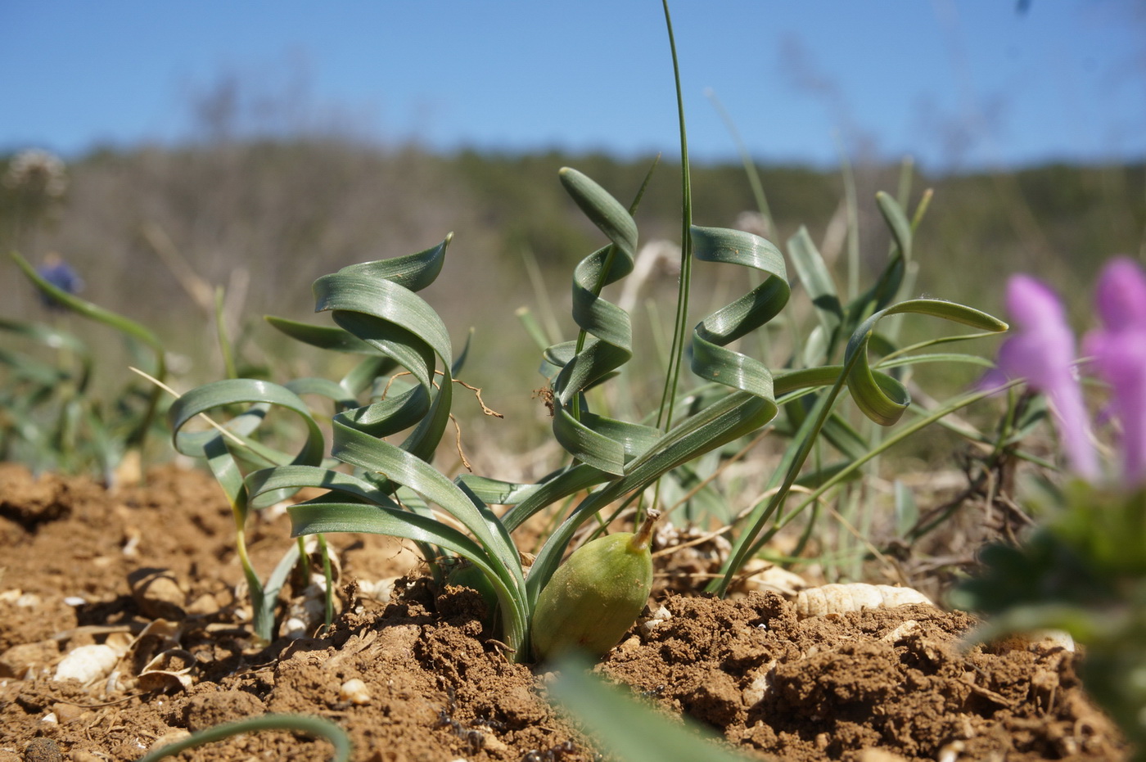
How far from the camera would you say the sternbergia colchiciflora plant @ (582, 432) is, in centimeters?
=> 15.7 centimeters
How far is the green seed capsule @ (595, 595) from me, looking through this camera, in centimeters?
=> 15.4 centimeters
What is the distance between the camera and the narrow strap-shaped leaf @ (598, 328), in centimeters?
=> 15.6 centimeters
